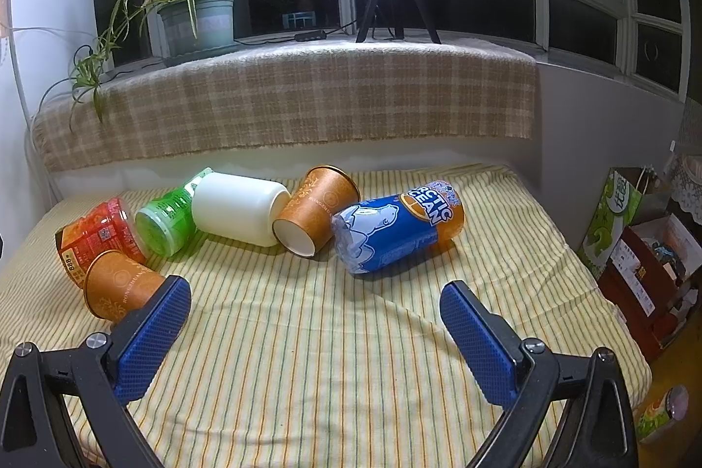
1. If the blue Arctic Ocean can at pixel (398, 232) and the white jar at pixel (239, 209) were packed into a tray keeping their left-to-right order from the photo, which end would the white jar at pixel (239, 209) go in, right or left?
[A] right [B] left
[B]
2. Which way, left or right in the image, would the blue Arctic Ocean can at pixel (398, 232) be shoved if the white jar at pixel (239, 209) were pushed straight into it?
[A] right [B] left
[A]
